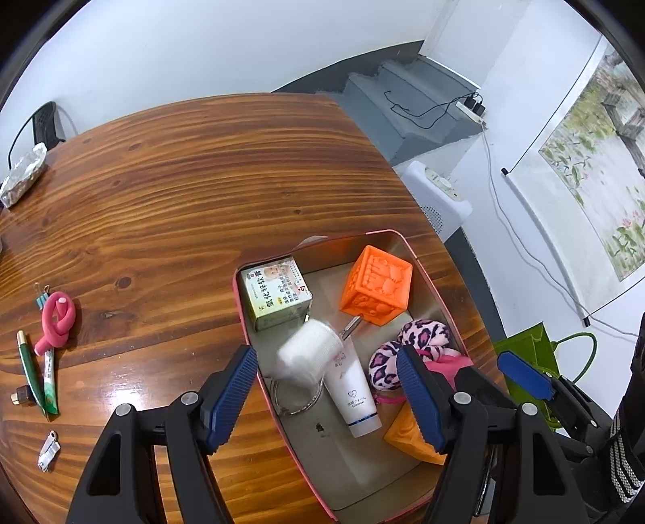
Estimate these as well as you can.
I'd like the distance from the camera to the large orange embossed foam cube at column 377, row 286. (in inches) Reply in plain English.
The large orange embossed foam cube at column 377, row 286 has a depth from the camera of 8.7 inches.
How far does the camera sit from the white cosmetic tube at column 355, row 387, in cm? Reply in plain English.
Along the camera's viewing axis, the white cosmetic tube at column 355, row 387 is 20.3 centimetres out.
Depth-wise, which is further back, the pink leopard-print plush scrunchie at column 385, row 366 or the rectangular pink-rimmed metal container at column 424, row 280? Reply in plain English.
Of the pair the pink leopard-print plush scrunchie at column 385, row 366 and the rectangular pink-rimmed metal container at column 424, row 280, the one farther out is the rectangular pink-rimmed metal container.
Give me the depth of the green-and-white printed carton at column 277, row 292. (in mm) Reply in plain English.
Along the camera's viewing axis, the green-and-white printed carton at column 277, row 292 is 200 millimetres out.
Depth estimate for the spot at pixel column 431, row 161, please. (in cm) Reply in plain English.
The z-distance from the camera to the spot at pixel column 431, row 161 is 112.0 centimetres.
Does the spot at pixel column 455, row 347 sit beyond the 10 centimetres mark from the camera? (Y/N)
Y
